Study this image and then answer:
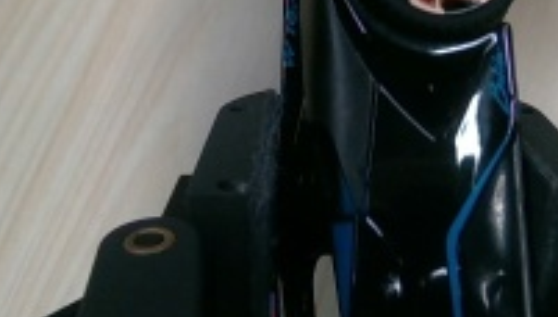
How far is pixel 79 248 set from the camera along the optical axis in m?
0.159

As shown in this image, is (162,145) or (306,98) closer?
(306,98)

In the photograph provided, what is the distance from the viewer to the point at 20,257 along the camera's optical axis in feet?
0.530

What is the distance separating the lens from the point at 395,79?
81 millimetres

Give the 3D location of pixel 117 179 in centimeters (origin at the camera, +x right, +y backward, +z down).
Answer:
(-4.1, -16.1, 0.5)

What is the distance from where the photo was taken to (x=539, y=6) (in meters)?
0.149

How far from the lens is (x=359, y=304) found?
0.257 feet

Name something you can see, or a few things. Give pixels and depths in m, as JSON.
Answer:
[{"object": "black toy car", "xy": [415, 129], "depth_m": 0.080}]

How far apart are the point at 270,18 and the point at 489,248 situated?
0.344 ft

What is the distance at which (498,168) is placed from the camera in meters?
0.077

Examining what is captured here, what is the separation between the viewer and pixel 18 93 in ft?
0.571

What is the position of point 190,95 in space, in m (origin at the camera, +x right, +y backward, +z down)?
(-0.023, -0.163, -0.017)

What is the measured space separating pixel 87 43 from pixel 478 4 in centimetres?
12.8

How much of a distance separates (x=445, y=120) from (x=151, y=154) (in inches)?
3.89

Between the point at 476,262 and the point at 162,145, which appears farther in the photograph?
the point at 162,145

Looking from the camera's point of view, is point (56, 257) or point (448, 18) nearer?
point (448, 18)

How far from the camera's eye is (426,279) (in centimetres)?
7.7
